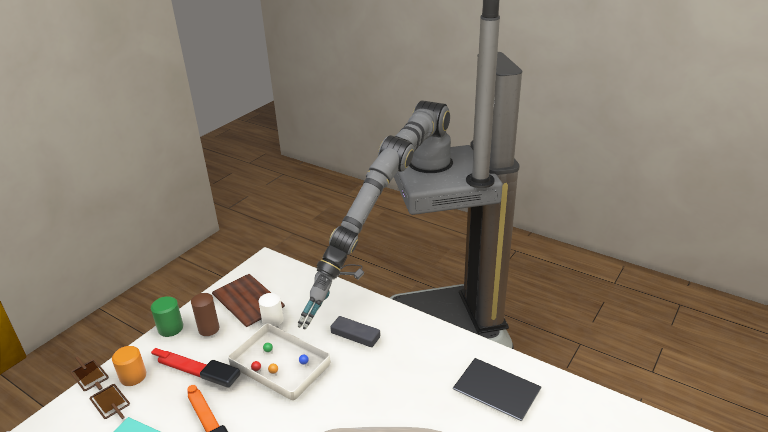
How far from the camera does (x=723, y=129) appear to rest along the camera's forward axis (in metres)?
2.570

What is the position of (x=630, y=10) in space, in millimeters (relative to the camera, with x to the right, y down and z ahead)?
(1010, -842, 2557)

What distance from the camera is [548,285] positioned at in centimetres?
298.0

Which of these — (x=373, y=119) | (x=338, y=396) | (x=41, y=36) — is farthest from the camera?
(x=373, y=119)

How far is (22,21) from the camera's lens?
7.535 feet

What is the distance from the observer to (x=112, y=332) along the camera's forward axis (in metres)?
2.798

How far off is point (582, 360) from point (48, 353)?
2.273m

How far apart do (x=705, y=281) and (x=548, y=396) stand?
1831 millimetres

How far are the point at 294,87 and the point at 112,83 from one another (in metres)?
1.349

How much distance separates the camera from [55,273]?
270.0 centimetres

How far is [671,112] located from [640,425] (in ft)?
5.499

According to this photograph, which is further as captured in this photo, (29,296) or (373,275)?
(373,275)

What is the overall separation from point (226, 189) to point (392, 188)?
1.025 metres

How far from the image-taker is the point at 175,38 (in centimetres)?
287.4

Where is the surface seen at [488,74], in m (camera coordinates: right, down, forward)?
(0.293, -0.397, 1.750)

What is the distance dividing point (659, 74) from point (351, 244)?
1.709 m

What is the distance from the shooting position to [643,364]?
254.0cm

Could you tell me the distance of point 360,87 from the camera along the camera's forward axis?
11.669 feet

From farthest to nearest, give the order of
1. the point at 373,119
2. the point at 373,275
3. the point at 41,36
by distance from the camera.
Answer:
1. the point at 373,119
2. the point at 373,275
3. the point at 41,36

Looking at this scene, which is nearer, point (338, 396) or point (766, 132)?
point (338, 396)

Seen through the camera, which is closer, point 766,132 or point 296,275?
point 296,275

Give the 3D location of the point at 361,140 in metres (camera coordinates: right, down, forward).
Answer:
(-0.135, -0.453, 3.746)

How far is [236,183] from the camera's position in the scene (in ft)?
12.825
